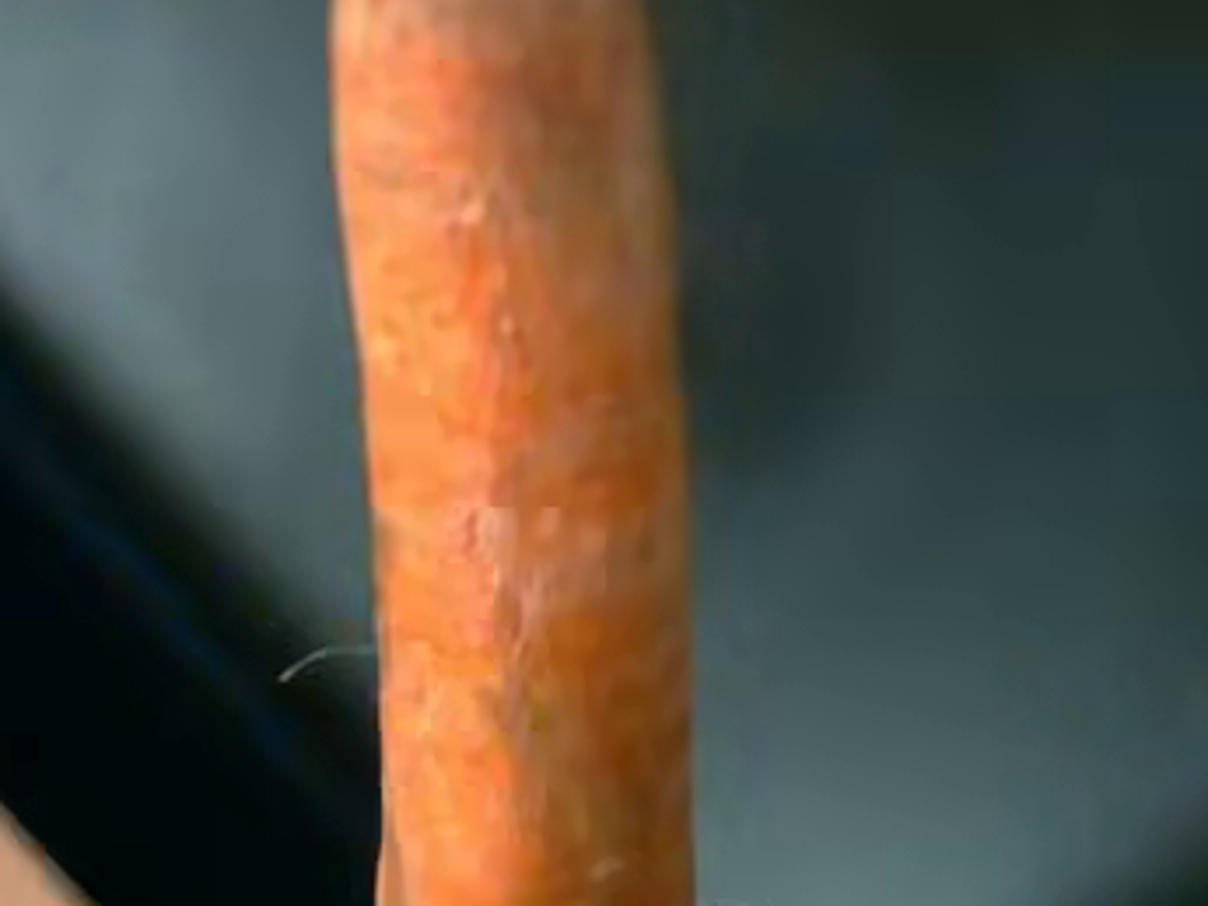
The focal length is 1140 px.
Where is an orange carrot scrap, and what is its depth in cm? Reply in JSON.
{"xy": [519, 613], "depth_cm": 7.5}
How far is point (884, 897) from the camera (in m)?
0.16
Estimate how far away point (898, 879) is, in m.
0.16
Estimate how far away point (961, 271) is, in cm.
14.2
